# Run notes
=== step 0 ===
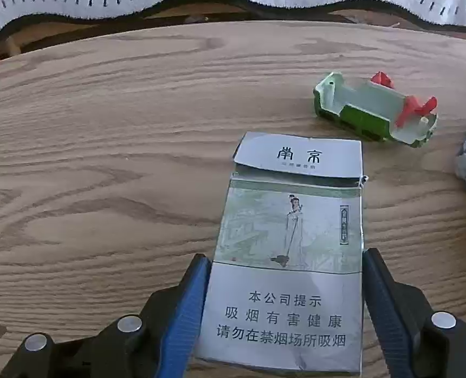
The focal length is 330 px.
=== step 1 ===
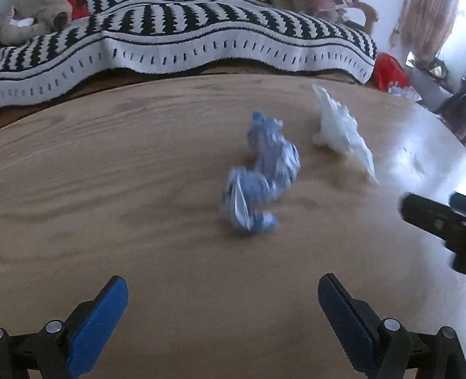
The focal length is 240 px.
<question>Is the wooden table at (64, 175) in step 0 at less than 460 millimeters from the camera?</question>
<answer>yes</answer>
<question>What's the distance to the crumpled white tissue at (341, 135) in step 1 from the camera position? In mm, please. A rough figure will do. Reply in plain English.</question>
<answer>The scene depth at the crumpled white tissue at (341, 135) in step 1 is 190 millimeters.</answer>
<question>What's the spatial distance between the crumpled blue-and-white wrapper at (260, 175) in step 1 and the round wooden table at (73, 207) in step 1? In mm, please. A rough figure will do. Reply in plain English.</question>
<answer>The crumpled blue-and-white wrapper at (260, 175) in step 1 and the round wooden table at (73, 207) in step 1 sit about 139 millimeters from each other.</answer>
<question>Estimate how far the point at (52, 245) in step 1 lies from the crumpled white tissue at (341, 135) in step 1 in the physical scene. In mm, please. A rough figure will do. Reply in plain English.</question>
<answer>The distance separating the crumpled white tissue at (341, 135) in step 1 and the point at (52, 245) in step 1 is roughly 246 millimeters.</answer>
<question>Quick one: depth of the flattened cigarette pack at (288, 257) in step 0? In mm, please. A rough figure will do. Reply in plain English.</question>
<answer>The camera's distance to the flattened cigarette pack at (288, 257) in step 0 comes out to 120 millimeters.</answer>
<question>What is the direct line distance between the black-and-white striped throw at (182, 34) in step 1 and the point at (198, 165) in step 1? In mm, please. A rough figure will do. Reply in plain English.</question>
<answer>The actual distance between the black-and-white striped throw at (182, 34) in step 1 and the point at (198, 165) in step 1 is close to 609 millimeters.</answer>
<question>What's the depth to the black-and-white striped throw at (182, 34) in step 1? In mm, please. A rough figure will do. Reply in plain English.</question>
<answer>The distance between the lens and the black-and-white striped throw at (182, 34) in step 1 is 584 millimeters.</answer>
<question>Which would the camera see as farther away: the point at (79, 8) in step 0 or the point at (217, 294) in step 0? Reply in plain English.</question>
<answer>Comparing how far the point at (79, 8) in step 0 and the point at (217, 294) in step 0 are from the camera, the farther is the point at (79, 8) in step 0.</answer>
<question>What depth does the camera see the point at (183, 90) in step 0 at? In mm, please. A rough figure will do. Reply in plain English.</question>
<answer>The camera's distance to the point at (183, 90) in step 0 comes out to 242 millimeters.</answer>
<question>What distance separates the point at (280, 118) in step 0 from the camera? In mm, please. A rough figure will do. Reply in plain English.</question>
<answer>Seen from the camera, the point at (280, 118) in step 0 lies at a depth of 222 millimeters.</answer>
